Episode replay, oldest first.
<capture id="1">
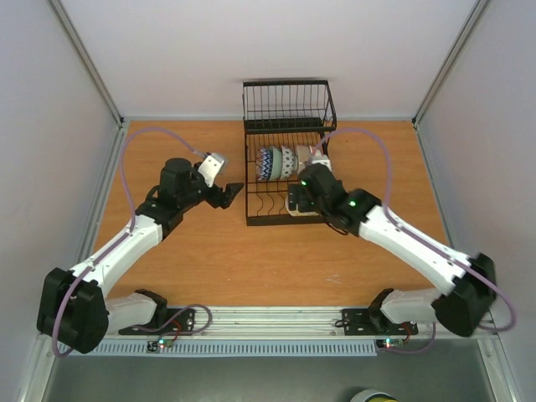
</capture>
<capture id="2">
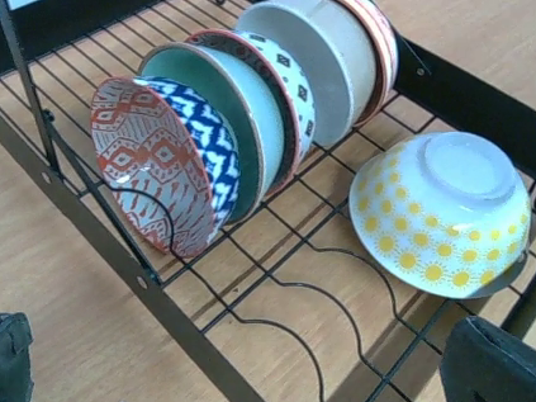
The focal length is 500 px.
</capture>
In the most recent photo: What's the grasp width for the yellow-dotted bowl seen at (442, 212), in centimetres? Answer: 10.8
